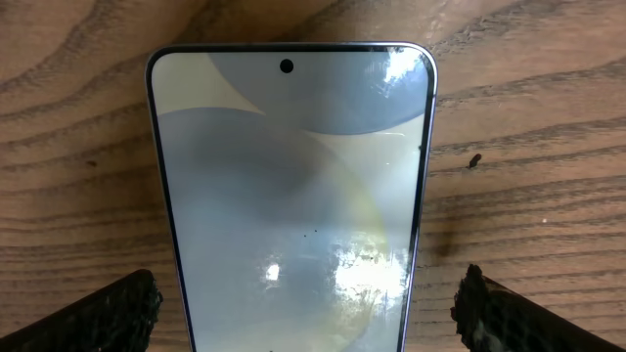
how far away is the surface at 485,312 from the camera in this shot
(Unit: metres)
Maybe 0.086 m.

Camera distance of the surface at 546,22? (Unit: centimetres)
Roughly 8.2 cm from the viewpoint.

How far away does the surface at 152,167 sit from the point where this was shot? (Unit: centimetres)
Looks like 9.9 cm.

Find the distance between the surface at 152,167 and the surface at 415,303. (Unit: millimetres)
The distance is about 101 mm.

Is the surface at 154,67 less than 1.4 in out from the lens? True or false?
false

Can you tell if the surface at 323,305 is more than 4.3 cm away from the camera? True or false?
true

